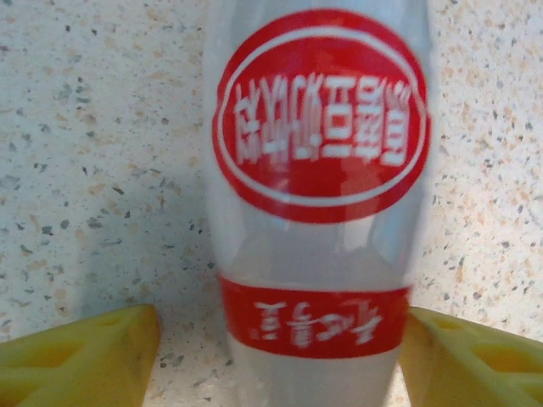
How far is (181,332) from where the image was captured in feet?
0.318

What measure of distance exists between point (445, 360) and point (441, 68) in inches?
4.17

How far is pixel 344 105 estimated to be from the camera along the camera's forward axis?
0.060 meters

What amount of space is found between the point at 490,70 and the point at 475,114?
20 mm

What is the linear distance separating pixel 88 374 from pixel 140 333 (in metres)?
0.022

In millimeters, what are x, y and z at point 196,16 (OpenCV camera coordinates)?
(-24, -60, 105)

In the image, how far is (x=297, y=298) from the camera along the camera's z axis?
0.212 feet

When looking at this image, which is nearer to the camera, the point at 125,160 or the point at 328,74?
the point at 328,74

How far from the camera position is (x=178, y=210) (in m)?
0.099

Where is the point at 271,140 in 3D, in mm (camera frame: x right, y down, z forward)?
(0, -12, 62)

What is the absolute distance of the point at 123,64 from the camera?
9.9cm

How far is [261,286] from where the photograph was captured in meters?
0.066

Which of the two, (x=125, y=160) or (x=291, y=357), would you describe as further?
(x=125, y=160)

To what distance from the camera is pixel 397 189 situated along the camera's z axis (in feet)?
0.208

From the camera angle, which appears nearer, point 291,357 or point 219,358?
point 291,357

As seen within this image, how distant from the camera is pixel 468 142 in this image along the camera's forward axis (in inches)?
4.92

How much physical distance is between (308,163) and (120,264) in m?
0.065
